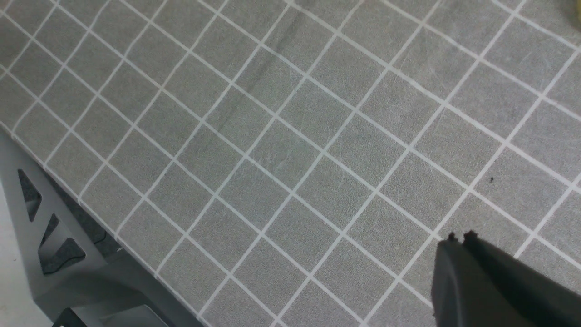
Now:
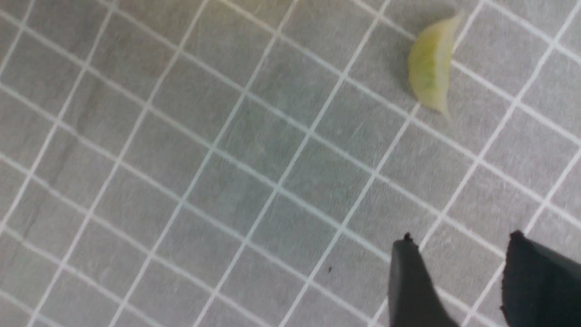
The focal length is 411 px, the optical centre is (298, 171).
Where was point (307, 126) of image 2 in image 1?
[477, 53]
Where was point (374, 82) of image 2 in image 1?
[542, 19]
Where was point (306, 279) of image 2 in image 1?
[466, 187]
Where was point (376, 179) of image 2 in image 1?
[542, 101]
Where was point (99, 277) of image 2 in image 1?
[273, 170]
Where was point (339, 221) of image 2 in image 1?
[503, 137]
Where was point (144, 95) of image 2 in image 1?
[336, 24]
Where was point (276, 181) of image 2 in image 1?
[443, 98]
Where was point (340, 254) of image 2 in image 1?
[502, 166]
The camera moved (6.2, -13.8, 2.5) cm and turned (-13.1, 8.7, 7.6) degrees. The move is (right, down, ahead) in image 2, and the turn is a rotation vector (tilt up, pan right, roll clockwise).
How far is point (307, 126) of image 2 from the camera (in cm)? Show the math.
Match in image 1: (477, 53)
Lens distortion: small
With the camera's turn undone = (477, 53) rotated by (13.1, -8.7, -7.6) degrees = (397, -69)
Parallax in y = -69 - 126 = -195 px
Pixels from centre = -69 - 171 = -240 px
Depth = (focal length * move down - pixels from centre * move ahead) / parallax = (411 * (-13.8) - (-240) * 2.5) / (-195) = (-5671.8 - (-600)) / (-195) = -5071.8 / (-195) = 26.0 cm
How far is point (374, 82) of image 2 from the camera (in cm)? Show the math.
Match in image 1: (542, 19)
Lens distortion: small
With the camera's turn undone = (542, 19) rotated by (13.1, -8.7, -7.6) degrees = (459, -113)
Parallax in y = -113 - 82 = -195 px
Pixels from centre = -113 - 171 = -284 px
Depth = (focal length * move down - pixels from centre * move ahead) / parallax = (411 * (-13.8) - (-284) * 2.5) / (-195) = (-5671.8 - (-710)) / (-195) = -4961.8 / (-195) = 25.4 cm
